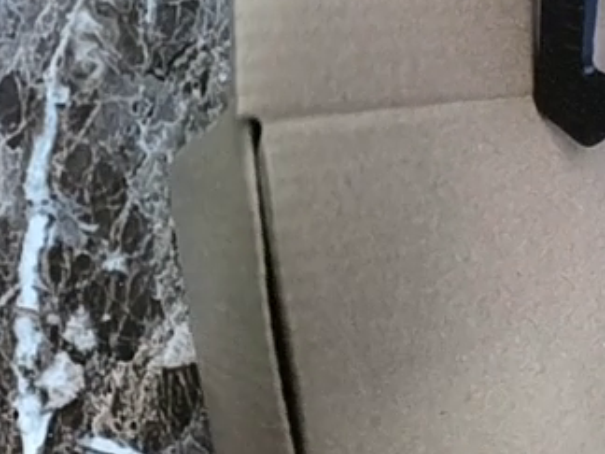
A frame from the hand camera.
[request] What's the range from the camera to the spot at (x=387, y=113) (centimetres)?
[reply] 10.6
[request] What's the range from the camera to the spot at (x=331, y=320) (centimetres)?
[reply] 10.4
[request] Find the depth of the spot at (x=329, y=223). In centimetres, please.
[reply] 10.3
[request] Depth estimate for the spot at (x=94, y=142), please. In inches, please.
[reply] 6.2
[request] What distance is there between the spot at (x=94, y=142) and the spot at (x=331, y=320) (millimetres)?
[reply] 88
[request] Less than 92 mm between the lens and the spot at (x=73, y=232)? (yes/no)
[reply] no
